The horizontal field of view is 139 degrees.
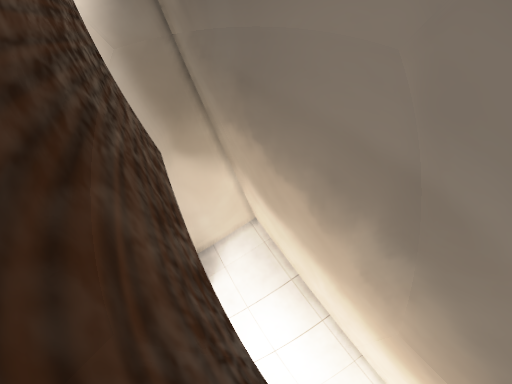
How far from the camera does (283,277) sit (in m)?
1.138

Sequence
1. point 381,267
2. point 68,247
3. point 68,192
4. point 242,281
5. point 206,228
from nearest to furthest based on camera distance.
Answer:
point 68,247 < point 68,192 < point 381,267 < point 242,281 < point 206,228

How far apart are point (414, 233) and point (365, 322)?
1.477ft

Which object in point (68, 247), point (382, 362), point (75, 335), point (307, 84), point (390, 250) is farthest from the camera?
point (382, 362)

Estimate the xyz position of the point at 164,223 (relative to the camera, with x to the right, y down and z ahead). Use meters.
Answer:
(-0.144, 0.049, 0.308)

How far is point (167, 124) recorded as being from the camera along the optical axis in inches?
30.09

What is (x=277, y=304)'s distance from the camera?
1046 millimetres

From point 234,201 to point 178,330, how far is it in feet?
3.592

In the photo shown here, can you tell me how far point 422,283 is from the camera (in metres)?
0.173

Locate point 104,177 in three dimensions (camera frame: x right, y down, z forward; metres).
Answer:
(-0.162, -0.015, 0.185)

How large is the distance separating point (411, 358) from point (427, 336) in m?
0.173

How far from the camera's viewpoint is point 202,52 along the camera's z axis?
0.411 meters

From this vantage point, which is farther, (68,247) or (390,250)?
(390,250)

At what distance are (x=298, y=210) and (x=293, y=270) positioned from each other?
0.804 metres

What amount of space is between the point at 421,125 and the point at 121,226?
0.853 ft

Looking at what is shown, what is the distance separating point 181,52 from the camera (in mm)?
595

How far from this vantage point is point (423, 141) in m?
0.110

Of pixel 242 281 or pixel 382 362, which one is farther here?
pixel 242 281

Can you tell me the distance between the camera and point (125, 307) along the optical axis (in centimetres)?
10.9

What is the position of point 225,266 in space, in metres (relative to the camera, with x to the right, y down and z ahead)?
(-0.193, 0.472, 1.269)

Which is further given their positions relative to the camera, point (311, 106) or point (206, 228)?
point (206, 228)

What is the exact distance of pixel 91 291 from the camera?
0.088 meters

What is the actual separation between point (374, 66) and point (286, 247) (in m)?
0.918
